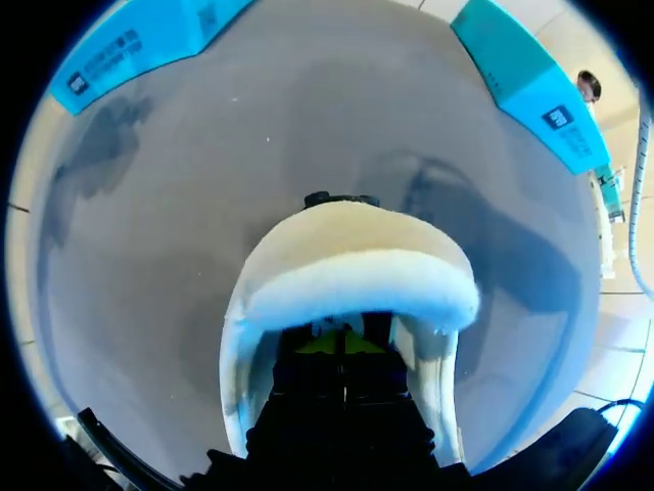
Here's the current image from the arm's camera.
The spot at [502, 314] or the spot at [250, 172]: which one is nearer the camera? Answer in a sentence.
Measured from the camera, the closer of the spot at [502, 314] and the spot at [250, 172] is the spot at [250, 172].
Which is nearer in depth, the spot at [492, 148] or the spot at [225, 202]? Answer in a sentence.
Out of the spot at [492, 148] and the spot at [225, 202], closest to the camera is the spot at [225, 202].
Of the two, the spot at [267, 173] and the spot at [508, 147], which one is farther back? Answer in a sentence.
Of the two, the spot at [267, 173] and the spot at [508, 147], the farther is the spot at [508, 147].
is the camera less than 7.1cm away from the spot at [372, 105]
no
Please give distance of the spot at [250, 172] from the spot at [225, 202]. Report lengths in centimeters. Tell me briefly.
The spot at [250, 172] and the spot at [225, 202] are 2.8cm apart.
